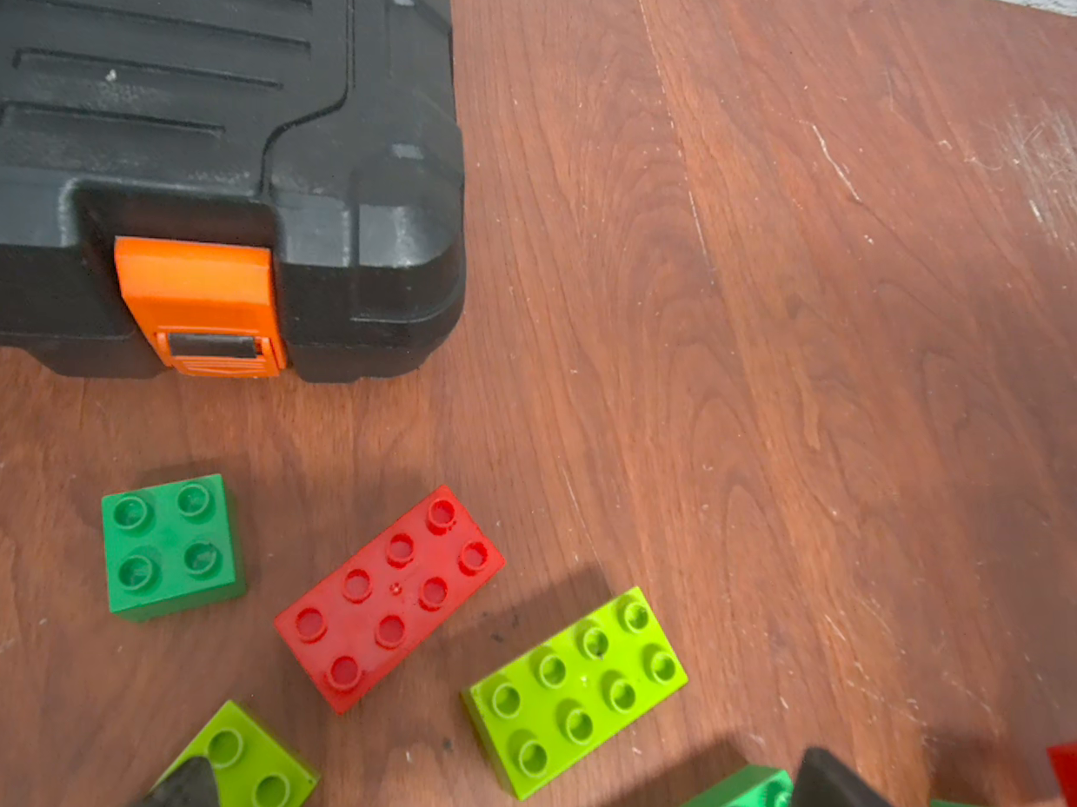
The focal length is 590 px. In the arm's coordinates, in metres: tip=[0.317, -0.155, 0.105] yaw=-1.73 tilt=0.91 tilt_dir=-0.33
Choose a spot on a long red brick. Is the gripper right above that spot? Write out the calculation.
Long red brick: at (391, 596)
Where the gripper would land: (442, 748)
Gap right in the image ≈ -0.019 m
Gap up in the image ≈ 0.039 m
Image right, in the arm's axes = (cos(yaw), sin(yaw)) = (cos(-1.73), sin(-1.73)) = (-0.159, -0.987)
Image up, in the arm's axes = (-sin(yaw), cos(yaw)) = (0.987, -0.159)
Move = gap right × image right + gap up × image up = -0.019 × (-0.159, -0.987) + 0.039 × (0.987, -0.159) = (0.042, 0.013) m
Target = tip + move = (0.317, -0.155) + (0.042, 0.013) = (0.359, -0.142) m
Length of the move = √(0.042² + 0.013²) = 0.044 m
Lined up (within 0.02 m)? 0.044 ≥ 0.02, so no
